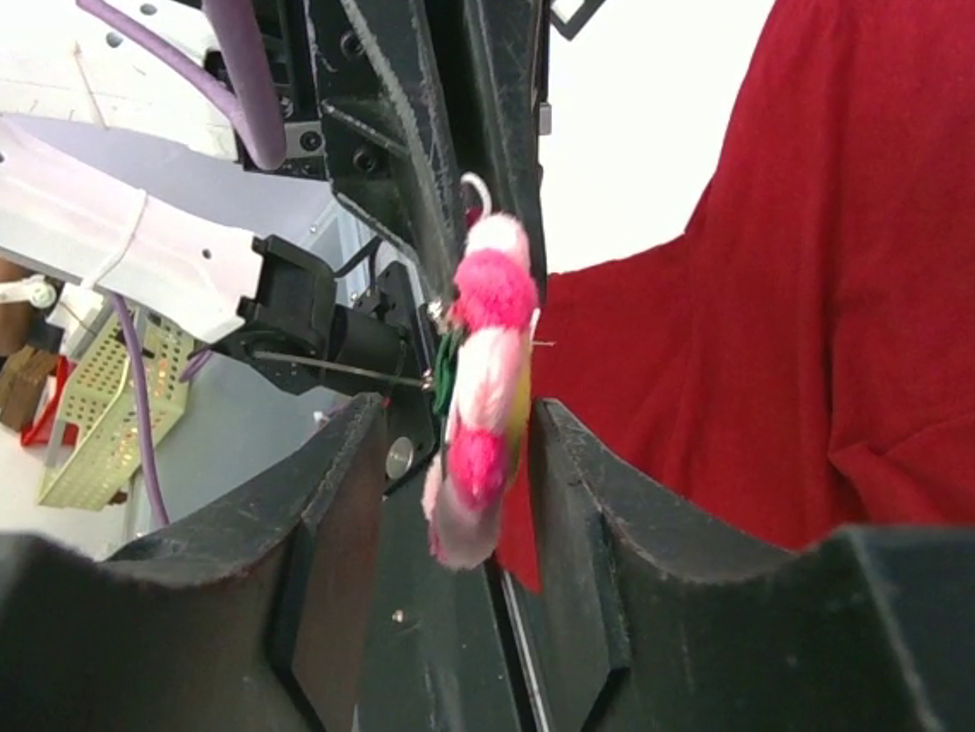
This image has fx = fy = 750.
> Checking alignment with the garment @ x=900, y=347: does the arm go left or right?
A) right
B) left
A)
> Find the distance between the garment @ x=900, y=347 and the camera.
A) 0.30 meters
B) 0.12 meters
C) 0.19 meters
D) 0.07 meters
A)
